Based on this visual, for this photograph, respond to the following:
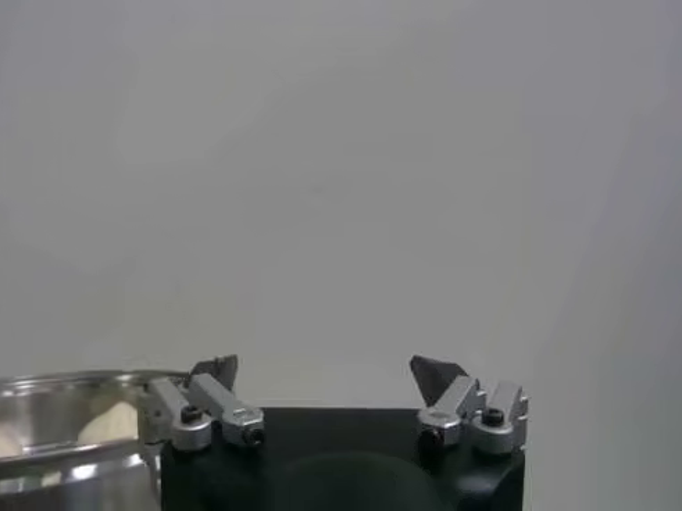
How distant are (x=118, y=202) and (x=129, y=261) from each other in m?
0.081

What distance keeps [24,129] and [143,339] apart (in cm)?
32.4

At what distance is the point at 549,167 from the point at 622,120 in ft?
0.301

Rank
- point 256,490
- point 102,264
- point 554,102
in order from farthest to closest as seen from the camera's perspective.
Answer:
point 102,264 → point 554,102 → point 256,490

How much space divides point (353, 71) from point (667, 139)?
0.363 meters

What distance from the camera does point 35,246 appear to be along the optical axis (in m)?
0.596

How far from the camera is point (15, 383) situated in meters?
0.427

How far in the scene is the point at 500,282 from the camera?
0.577 meters

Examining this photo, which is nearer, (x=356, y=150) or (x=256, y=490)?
(x=256, y=490)

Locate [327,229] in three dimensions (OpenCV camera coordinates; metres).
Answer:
(-0.019, -0.032, 0.574)

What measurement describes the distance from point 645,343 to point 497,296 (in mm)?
182

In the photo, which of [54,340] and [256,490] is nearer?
[256,490]

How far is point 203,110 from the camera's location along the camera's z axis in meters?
0.560

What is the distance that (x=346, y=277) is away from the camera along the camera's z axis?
0.581 m

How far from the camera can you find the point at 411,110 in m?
0.549

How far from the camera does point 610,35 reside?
0.529 meters

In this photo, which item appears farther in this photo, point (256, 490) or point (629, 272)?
point (629, 272)

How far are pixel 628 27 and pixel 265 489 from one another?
0.613 meters

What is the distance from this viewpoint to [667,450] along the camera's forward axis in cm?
57.3

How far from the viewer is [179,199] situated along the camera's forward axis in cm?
57.8

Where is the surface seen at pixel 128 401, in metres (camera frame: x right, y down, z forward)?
(-0.216, 0.149, 0.444)

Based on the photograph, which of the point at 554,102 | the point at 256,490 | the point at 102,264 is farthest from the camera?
the point at 102,264

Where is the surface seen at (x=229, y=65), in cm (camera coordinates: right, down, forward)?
(-13.8, -23.4, 55.1)
